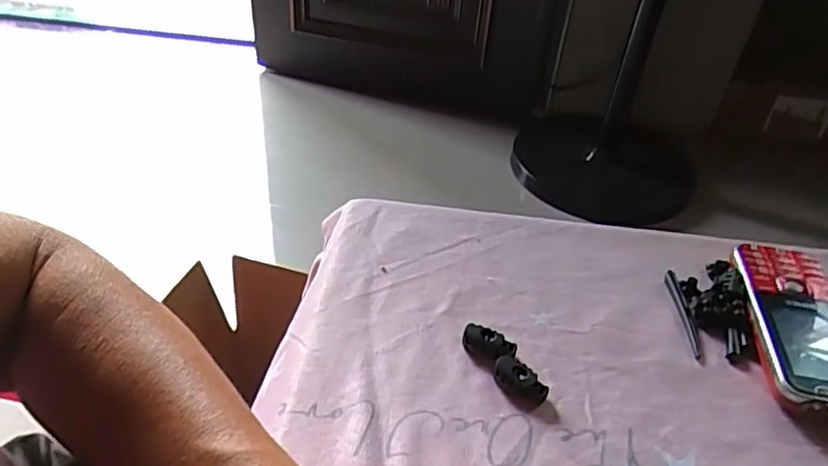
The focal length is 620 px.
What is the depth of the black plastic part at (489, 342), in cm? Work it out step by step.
Endpoints: (462, 337), (516, 354)
Physical size ≈ 3.0 cm
Size in pixels = √((516 − 462)² + (354 − 337)²) = 57 px
Depth = focal length × physical size / size in pixels = 620 × 3.0 / 57 = 32.6 cm
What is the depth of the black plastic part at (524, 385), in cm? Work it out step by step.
Endpoints: (496, 359), (541, 404)
Physical size ≈ 3.2 cm
Size in pixels = √((541 − 496)² + (404 − 359)²) = 64 px
Depth = focal length × physical size / size in pixels = 620 × 3.2 / 64 = 31.0 cm
